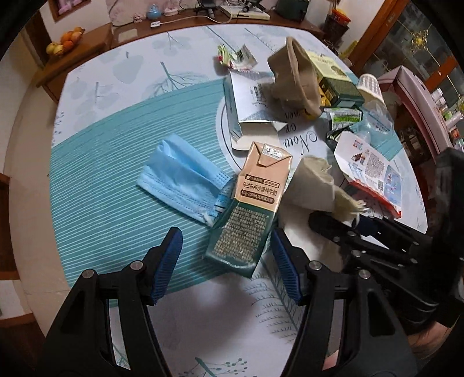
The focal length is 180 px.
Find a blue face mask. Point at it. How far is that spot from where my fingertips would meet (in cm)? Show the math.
Where the fingertips would meet: at (229, 233), depth ≈ 13.1 cm
Blue face mask: at (177, 174), depth ≈ 16.8 cm
Forward = object depth - fingertip depth = 16.8 - 13.1 = 3.7 cm
Right of the fingertips ≈ -4.9 cm
Down from the fingertips ≈ -4.6 cm
Total distance = √(forward² + right² + down²) = √(3.7² + (-4.9)² + (-4.6)²) = 7.7 cm
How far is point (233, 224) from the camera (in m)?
0.127
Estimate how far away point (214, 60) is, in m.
0.230
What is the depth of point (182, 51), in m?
0.230
